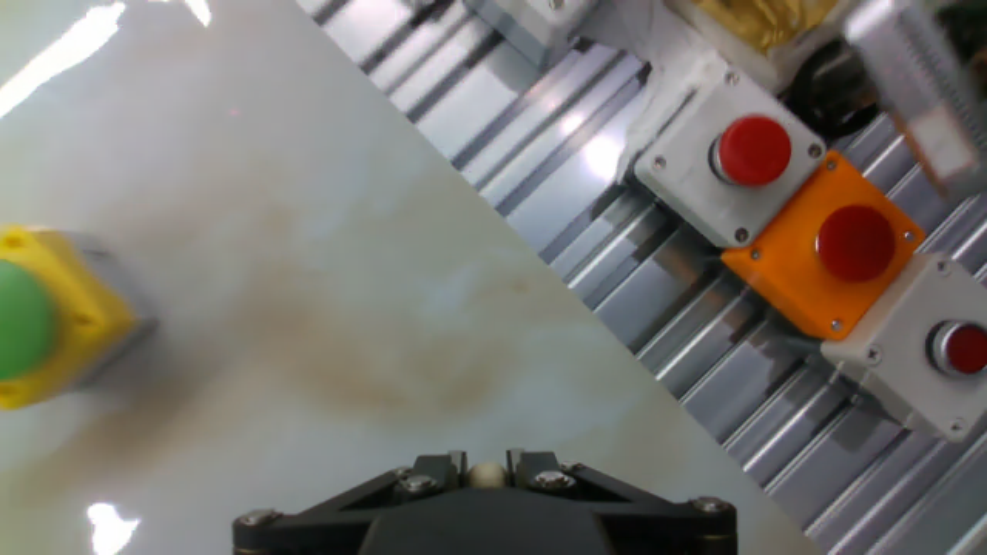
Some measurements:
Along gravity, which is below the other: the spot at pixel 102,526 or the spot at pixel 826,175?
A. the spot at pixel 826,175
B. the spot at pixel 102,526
B
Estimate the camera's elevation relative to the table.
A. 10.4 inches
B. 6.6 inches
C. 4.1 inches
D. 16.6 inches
D
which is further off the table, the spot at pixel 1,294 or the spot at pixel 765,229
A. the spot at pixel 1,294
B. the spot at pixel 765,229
A
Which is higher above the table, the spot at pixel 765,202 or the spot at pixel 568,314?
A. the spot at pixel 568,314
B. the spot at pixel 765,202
B
